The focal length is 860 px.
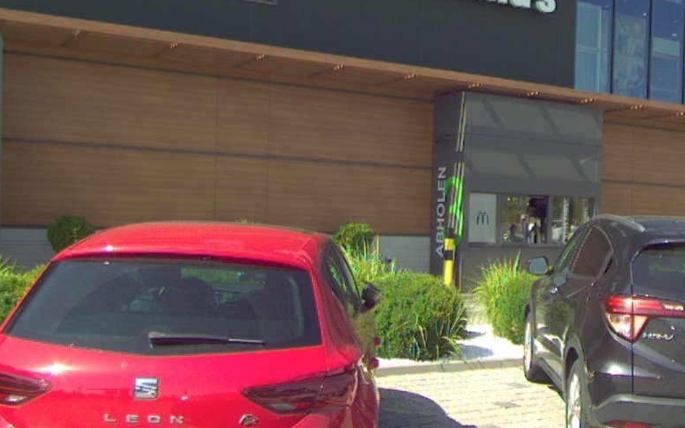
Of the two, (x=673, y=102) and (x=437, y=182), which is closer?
(x=437, y=182)

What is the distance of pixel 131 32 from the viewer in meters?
13.9

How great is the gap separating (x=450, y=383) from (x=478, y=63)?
1164 cm

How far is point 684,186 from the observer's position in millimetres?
21140

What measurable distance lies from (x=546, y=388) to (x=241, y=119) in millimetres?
9625

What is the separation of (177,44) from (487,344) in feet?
25.7

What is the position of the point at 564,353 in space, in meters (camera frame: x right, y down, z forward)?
(1.56, 0.94, 5.94)

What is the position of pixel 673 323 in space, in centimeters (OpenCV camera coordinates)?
(190, 60, 481)

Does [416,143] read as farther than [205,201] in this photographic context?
Yes

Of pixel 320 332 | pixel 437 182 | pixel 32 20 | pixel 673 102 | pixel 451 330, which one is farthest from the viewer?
pixel 673 102

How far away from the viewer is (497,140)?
55.8ft

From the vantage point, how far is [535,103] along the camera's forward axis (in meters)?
17.5

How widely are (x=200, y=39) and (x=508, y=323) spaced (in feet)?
23.0

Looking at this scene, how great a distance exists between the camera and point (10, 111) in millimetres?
14146

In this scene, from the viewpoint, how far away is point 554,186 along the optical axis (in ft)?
58.5

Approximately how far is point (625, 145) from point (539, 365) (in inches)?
526

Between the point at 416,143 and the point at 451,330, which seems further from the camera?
the point at 416,143

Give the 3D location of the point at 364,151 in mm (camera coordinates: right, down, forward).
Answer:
(451, -1166, 17002)

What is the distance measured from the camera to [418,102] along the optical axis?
57.7 ft

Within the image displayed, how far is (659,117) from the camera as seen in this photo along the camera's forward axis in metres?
20.6

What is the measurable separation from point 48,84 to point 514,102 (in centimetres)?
859

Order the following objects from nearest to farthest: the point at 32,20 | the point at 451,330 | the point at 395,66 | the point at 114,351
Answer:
the point at 114,351 → the point at 451,330 → the point at 32,20 → the point at 395,66

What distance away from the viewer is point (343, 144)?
16794 mm
